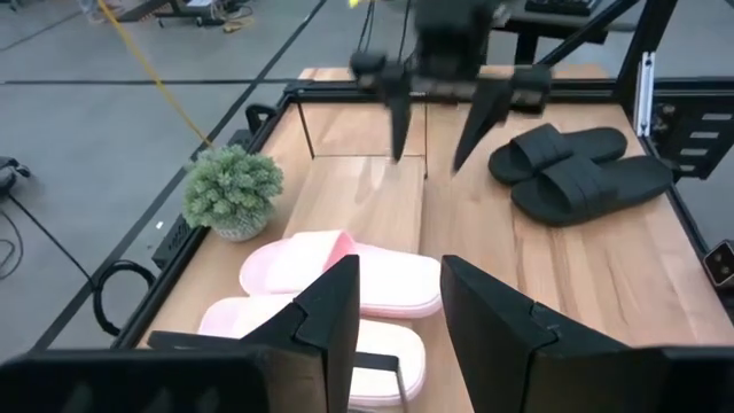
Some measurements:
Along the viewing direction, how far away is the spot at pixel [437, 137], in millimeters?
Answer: approximately 735 mm
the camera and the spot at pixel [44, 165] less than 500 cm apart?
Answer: yes
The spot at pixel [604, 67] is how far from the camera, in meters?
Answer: approximately 0.816 m
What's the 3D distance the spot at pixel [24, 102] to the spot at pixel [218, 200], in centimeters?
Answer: approximately 394.1 cm
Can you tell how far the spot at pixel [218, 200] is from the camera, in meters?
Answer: approximately 0.514 m
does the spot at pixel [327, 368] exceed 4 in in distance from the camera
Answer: no
